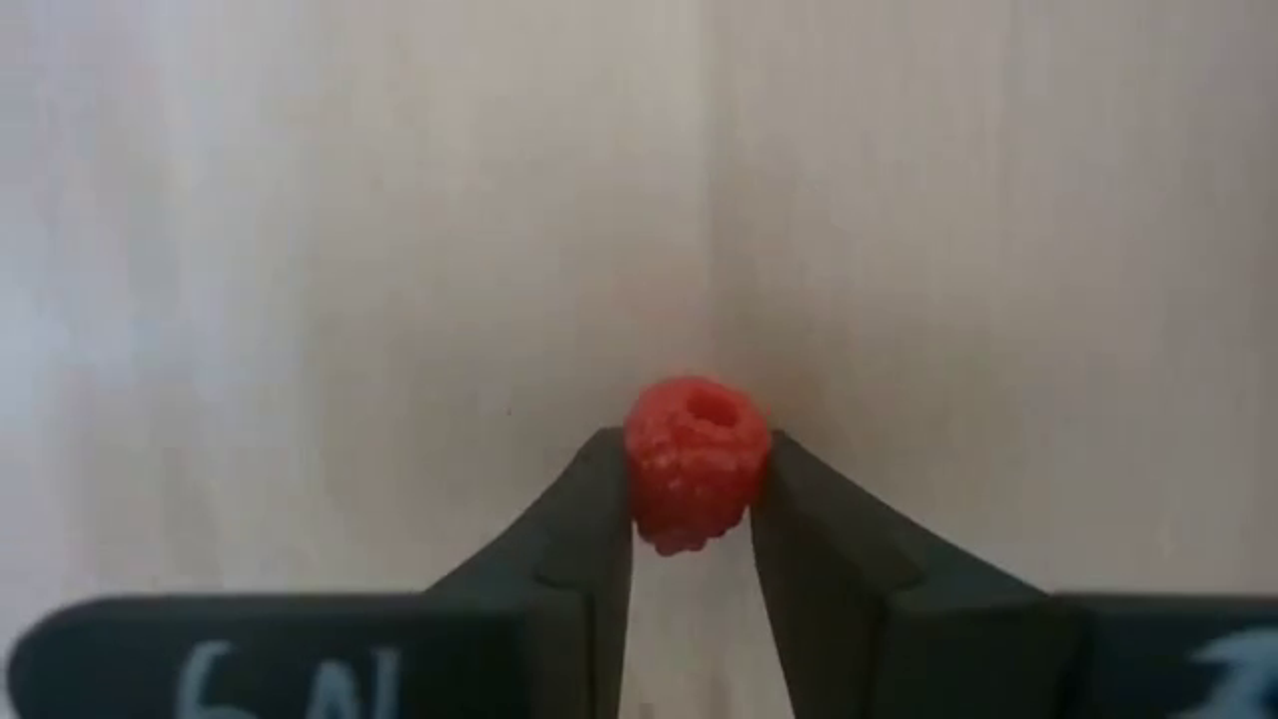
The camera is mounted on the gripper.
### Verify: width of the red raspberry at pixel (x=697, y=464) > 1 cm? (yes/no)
yes

